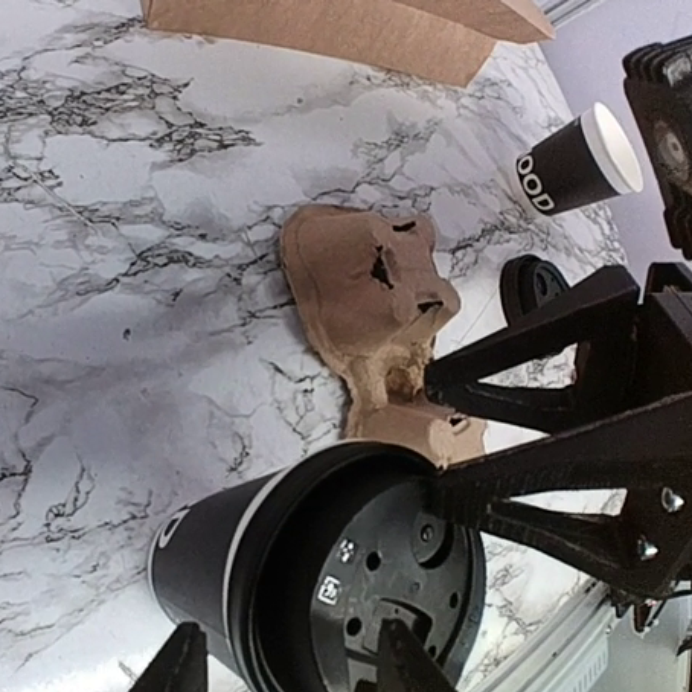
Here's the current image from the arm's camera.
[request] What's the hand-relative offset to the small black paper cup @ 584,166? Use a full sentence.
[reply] To bring the fingertips to the small black paper cup @ 584,166, the gripper must move 0.249 metres right, 0.097 metres up and 0.339 metres forward.
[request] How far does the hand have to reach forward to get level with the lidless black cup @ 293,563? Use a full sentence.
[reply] The forward distance from the fingertips along the tool axis to the lidless black cup @ 293,563 is 0.024 metres.
